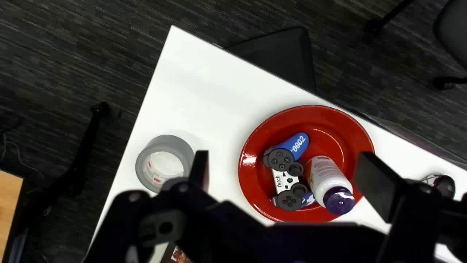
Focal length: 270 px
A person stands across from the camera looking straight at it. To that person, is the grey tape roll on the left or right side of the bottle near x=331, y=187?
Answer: Right.
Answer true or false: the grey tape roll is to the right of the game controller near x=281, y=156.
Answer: False.
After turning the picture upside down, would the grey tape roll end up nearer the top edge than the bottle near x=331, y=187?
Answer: No.
